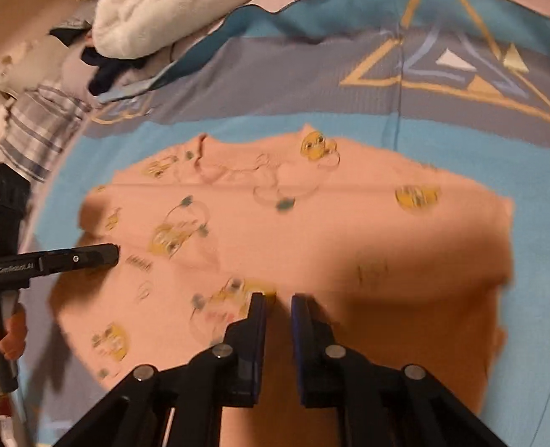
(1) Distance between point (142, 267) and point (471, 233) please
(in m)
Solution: 0.227 metres
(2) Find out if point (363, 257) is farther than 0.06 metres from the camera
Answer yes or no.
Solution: yes
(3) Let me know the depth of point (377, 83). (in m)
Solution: 0.201 metres
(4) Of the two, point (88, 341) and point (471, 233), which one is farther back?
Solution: point (88, 341)
